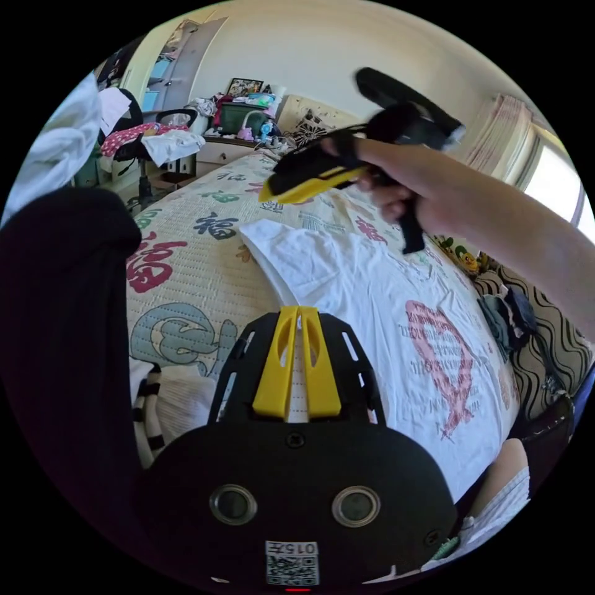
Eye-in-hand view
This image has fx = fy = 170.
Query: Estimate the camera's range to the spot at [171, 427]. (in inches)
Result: Looks like 4.6 inches.
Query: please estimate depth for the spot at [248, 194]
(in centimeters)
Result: It's 50.7 centimeters away.
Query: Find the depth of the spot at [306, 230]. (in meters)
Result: About 0.421 meters from the camera.
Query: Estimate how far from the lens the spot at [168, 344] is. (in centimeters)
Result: Roughly 18.6 centimeters from the viewpoint.
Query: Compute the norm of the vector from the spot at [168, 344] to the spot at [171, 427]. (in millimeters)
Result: Just about 108 millimeters.
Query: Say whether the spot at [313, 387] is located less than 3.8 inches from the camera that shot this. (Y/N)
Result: Y
